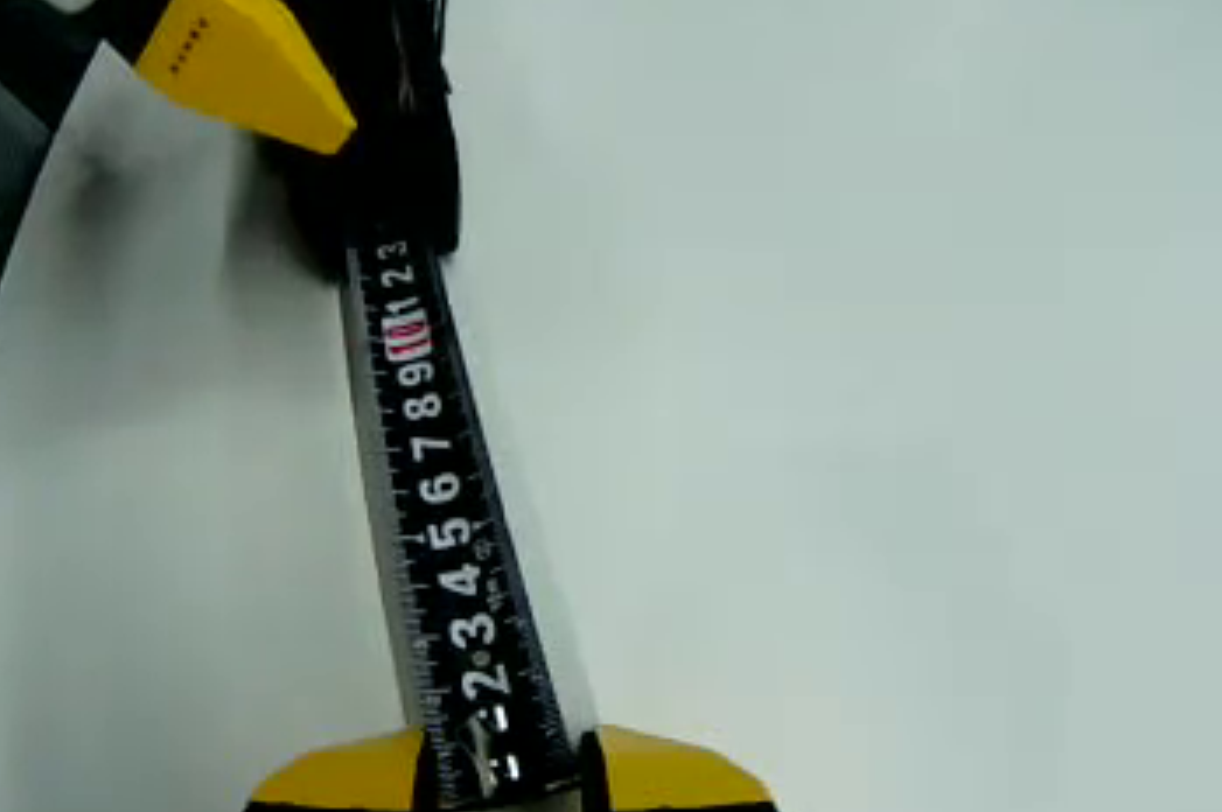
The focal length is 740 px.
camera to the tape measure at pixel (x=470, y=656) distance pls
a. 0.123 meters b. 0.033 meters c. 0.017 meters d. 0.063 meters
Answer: a.
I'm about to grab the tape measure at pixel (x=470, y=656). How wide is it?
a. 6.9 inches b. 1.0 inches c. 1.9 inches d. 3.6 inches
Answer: b.
